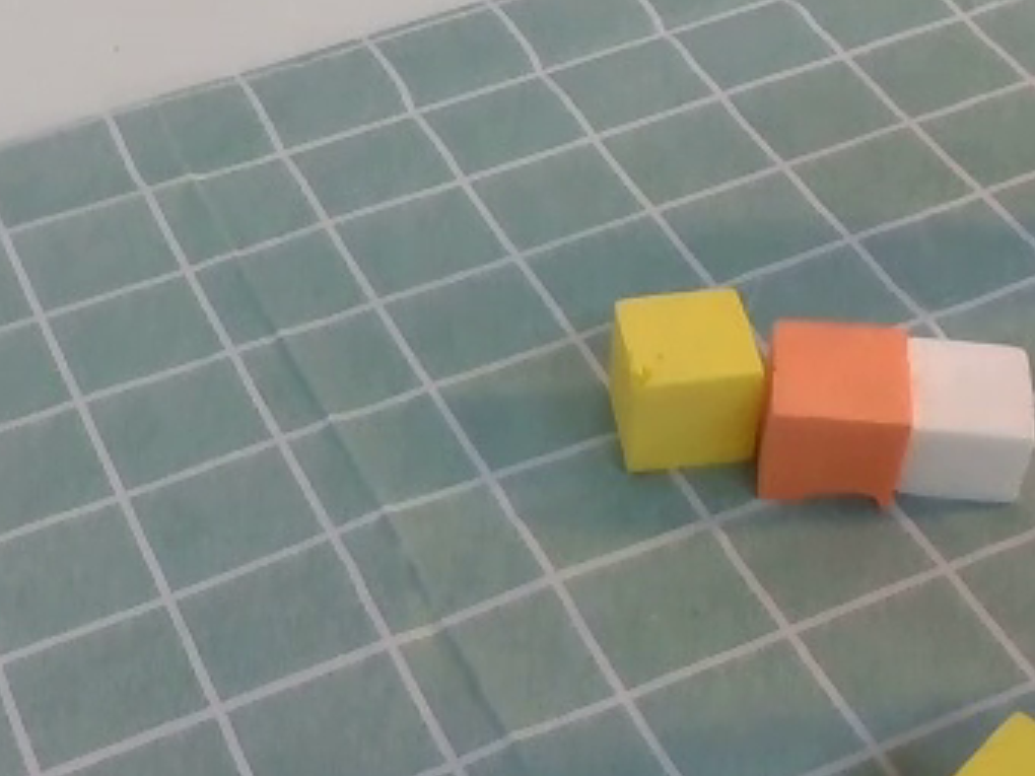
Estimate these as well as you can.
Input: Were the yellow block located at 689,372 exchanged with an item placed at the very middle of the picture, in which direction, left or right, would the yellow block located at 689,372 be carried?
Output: left
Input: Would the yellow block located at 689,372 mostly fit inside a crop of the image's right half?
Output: yes
